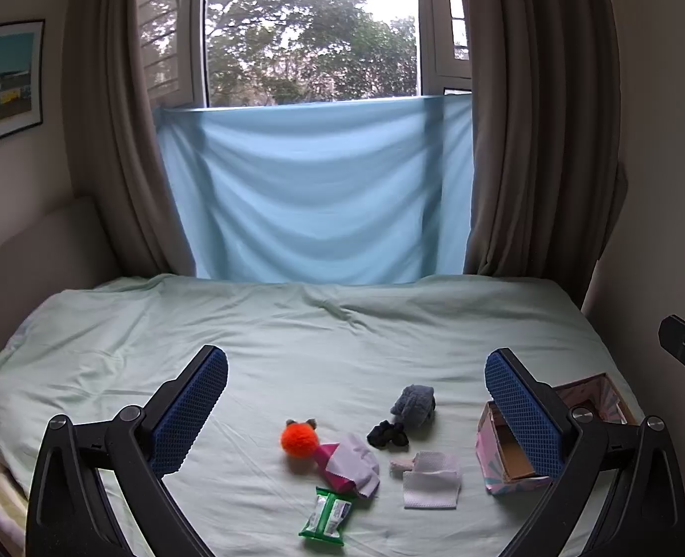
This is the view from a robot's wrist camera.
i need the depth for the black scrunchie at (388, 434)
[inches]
21.8
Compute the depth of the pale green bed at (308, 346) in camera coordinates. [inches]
32.4
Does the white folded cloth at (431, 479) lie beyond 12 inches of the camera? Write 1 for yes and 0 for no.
1
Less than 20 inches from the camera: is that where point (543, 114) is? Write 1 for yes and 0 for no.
0
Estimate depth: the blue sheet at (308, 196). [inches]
44.9
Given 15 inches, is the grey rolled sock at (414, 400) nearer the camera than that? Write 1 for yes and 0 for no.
0
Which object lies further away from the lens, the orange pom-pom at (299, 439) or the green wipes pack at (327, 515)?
orange pom-pom
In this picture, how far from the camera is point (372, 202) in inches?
44.2
